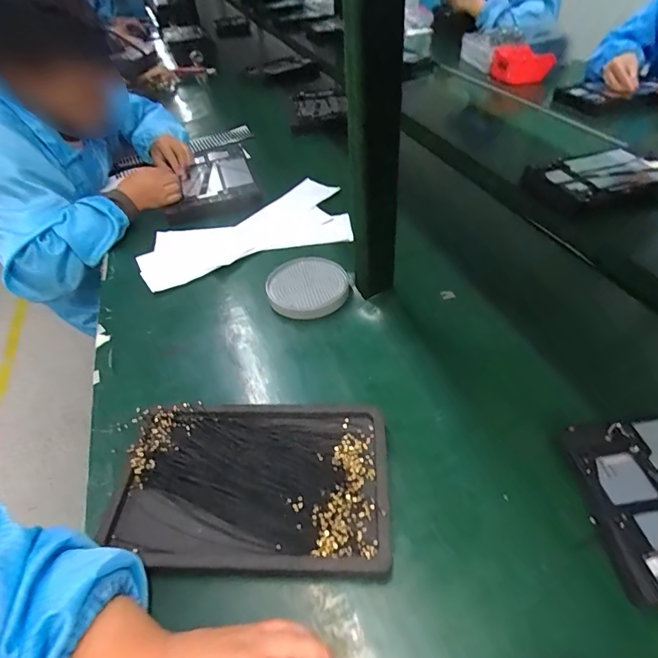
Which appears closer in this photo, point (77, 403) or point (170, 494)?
point (170, 494)

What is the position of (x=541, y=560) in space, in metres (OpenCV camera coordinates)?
(0.172, 0.187, 0.343)

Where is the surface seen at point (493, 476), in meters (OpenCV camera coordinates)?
(0.154, 0.139, 0.397)

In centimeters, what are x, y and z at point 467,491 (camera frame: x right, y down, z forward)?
(12.7, 14.9, 39.0)

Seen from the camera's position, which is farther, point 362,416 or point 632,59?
point 632,59

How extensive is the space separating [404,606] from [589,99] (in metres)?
1.099

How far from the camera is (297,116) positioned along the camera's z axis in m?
1.009

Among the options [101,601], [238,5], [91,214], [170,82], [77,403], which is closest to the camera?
[101,601]

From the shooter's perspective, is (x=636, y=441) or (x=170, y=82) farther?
(x=170, y=82)

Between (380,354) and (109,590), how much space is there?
340 mm

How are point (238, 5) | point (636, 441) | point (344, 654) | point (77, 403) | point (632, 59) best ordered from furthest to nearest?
point (238, 5) → point (77, 403) → point (632, 59) → point (636, 441) → point (344, 654)

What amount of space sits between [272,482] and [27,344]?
1.565 metres

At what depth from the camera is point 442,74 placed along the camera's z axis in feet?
4.454

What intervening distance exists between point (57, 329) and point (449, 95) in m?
1.622

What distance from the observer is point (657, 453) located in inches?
15.01

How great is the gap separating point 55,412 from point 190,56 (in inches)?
51.39

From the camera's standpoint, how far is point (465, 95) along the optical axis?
4.663ft

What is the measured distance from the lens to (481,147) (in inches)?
63.90

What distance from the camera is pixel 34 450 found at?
1498 mm

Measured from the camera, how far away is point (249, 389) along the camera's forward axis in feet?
1.600

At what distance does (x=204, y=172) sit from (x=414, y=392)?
0.594 metres

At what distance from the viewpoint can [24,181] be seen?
2.419 feet

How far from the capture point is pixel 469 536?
0.361 m
